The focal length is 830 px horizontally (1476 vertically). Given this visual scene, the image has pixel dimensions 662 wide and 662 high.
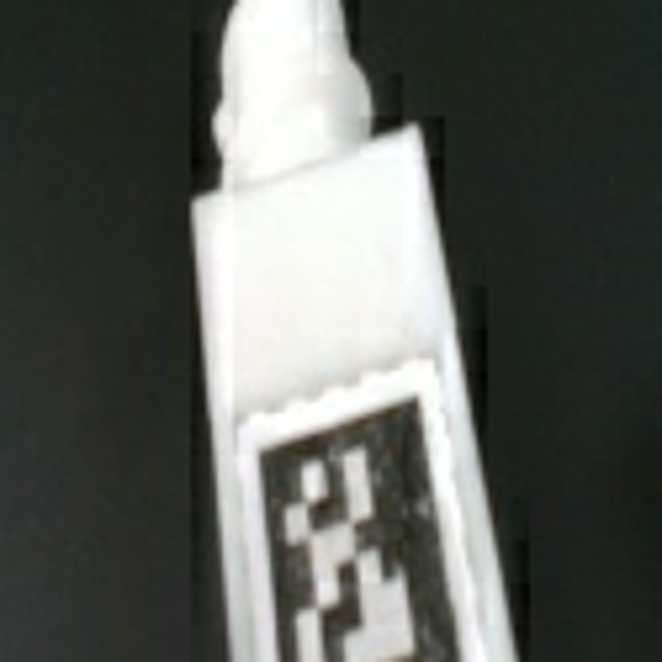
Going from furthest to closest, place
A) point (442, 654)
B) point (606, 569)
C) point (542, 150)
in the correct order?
point (542, 150), point (606, 569), point (442, 654)

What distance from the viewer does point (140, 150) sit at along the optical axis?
152 mm

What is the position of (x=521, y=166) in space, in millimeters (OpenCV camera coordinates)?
(34, -16, 148)

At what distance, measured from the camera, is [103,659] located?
0.12 m

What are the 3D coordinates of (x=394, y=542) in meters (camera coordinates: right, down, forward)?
(0.007, 0.013, 0.092)

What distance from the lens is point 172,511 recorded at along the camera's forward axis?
13.0 centimetres

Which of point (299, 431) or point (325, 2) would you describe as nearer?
point (299, 431)

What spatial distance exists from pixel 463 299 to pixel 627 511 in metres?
0.03

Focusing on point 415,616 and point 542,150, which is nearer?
point 415,616

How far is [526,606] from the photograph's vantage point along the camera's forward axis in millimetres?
124

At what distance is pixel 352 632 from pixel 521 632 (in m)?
0.04

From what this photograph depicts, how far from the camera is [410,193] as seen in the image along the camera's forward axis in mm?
107

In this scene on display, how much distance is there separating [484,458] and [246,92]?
4.9 cm

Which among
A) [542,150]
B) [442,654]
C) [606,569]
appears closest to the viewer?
[442,654]

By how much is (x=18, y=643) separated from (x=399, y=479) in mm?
64

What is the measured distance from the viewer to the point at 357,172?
0.356 ft

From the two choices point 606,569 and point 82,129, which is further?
point 82,129

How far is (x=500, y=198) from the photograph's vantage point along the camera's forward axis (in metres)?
0.15

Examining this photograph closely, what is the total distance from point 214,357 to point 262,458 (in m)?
0.01

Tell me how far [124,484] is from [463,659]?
0.07 m

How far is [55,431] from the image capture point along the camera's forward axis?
0.443ft

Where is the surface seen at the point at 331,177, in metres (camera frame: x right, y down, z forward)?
(0.000, -0.011, 0.108)

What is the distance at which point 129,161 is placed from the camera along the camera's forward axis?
151mm
